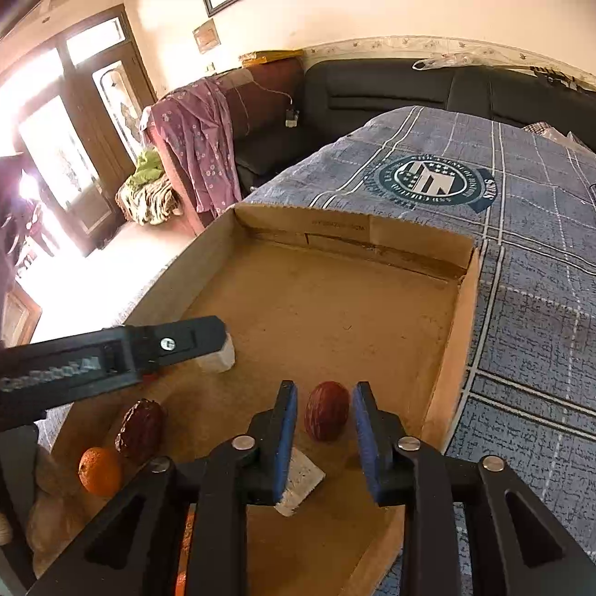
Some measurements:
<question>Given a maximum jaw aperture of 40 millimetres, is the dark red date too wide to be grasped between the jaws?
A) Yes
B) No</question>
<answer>B</answer>
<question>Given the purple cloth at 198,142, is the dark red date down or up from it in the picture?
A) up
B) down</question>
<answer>B</answer>
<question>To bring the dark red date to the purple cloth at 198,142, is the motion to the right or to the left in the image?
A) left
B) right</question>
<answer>A</answer>
